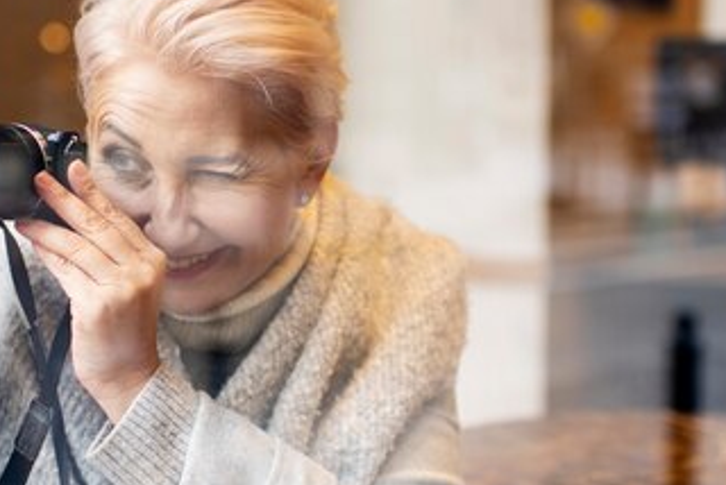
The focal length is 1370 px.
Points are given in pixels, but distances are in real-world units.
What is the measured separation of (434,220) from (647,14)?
2.48 m

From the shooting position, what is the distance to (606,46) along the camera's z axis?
6858 mm

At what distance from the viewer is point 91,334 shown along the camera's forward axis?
86cm

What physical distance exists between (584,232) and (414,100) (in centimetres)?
266

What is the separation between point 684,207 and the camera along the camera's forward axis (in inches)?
265

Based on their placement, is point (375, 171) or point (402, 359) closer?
point (402, 359)

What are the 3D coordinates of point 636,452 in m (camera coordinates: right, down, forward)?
(0.39, 0.30, 1.96)

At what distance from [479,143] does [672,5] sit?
6.03ft

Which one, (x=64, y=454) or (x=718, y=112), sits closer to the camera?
(x=64, y=454)

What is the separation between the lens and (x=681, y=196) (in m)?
6.70

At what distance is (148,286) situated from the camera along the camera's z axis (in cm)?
86

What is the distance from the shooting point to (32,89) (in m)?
1.08

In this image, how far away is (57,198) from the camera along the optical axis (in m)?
0.86

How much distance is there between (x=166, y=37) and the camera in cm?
91

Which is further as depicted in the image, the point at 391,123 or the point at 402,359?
the point at 391,123

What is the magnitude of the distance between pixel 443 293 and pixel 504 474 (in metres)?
0.77

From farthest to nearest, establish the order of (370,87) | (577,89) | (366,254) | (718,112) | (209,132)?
(577,89) > (718,112) > (370,87) > (366,254) > (209,132)

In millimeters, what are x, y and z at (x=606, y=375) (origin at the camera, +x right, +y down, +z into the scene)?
(834, 455, 4710)

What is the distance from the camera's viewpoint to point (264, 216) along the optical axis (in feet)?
3.18

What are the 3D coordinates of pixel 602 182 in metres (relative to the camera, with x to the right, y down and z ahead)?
(1.21, -0.30, 6.98)

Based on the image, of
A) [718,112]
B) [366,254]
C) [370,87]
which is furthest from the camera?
[718,112]

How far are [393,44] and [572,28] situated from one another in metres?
2.89

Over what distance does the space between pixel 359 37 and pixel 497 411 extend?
130 centimetres
